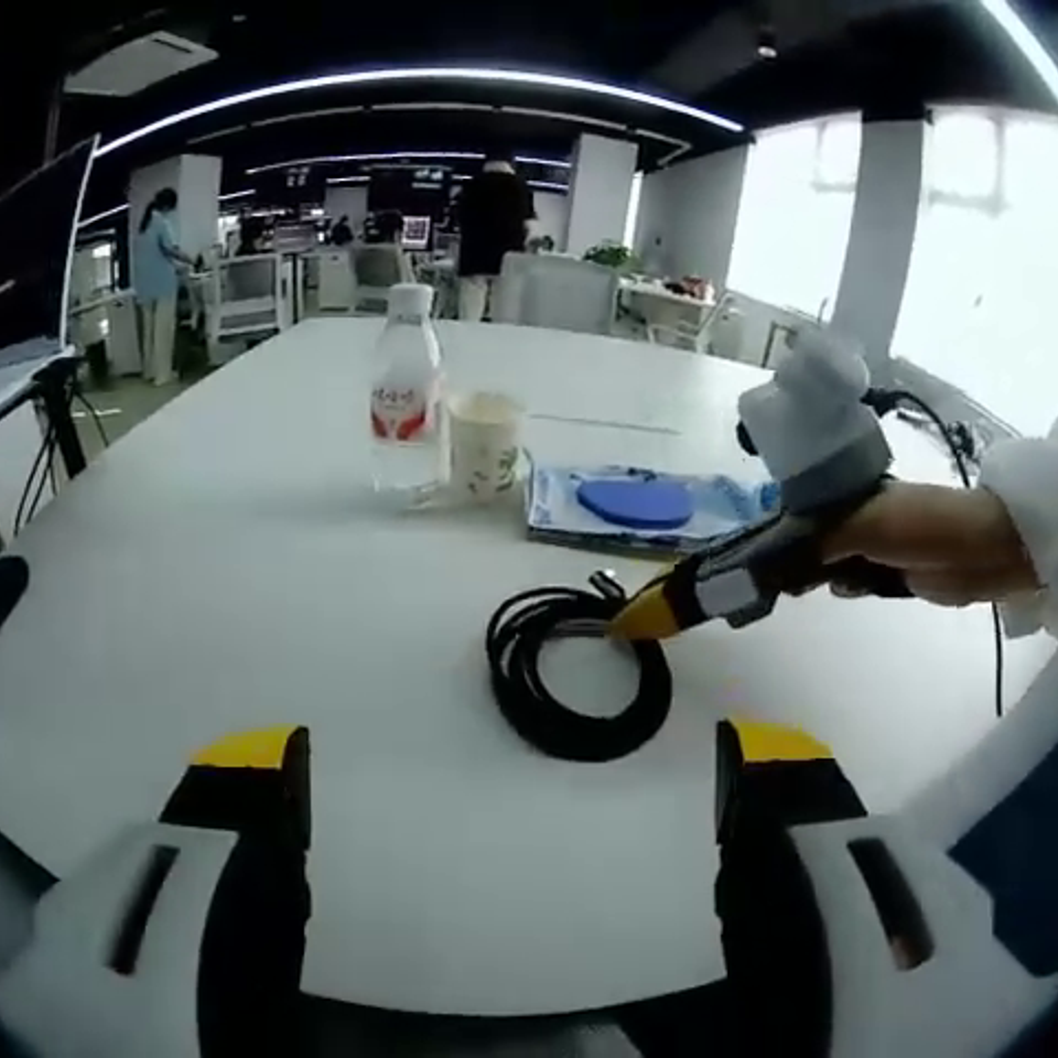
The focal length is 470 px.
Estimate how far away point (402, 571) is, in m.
0.314
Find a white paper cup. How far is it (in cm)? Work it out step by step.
Location: (486, 419)
Edges: (484, 393), (484, 501)
Size in the image = 501 - 393 = 108 px
Real size ≈ 9.3 cm
Distance = focal length × real size / size in the image = 470 × 9.3 / 108 = 40.5 cm
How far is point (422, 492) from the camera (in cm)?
37.1
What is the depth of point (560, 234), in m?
5.163
